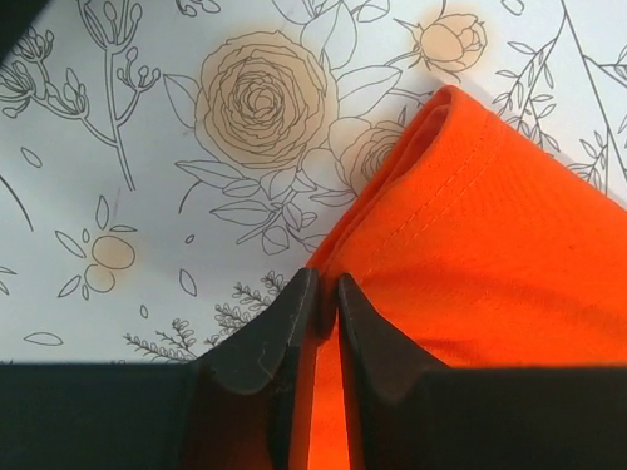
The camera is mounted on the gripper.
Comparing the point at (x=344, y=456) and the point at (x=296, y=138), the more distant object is the point at (x=344, y=456).
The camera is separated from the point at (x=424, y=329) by 163 mm.
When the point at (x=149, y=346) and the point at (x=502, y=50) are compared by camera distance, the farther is the point at (x=149, y=346).
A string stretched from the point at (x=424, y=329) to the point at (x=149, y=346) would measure 91 mm.
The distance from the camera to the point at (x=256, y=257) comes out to 156 mm.
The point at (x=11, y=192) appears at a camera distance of 144 mm.
